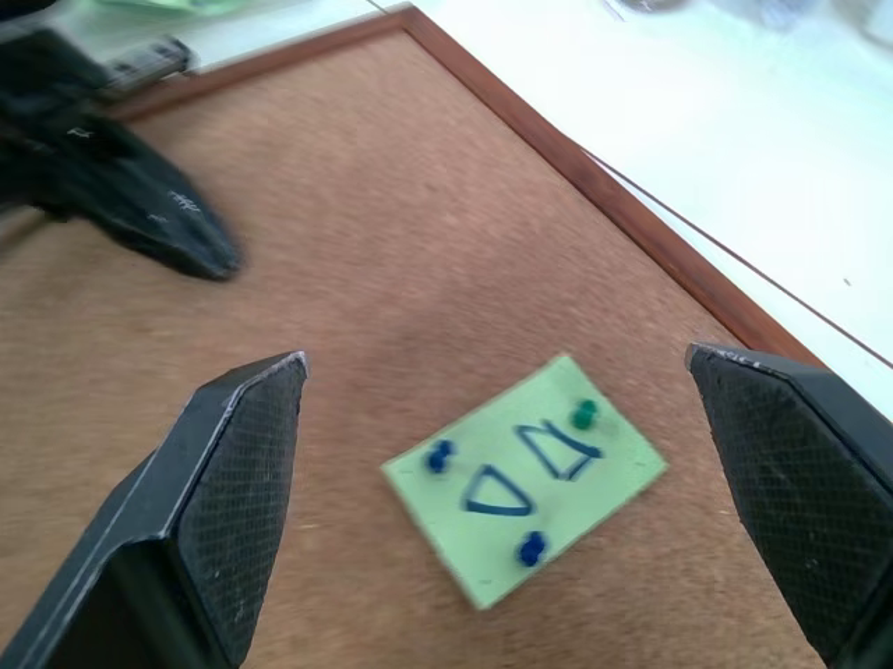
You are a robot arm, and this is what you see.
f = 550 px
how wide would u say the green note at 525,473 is 52mm, roughly.
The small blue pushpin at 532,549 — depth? Depth: 166mm.
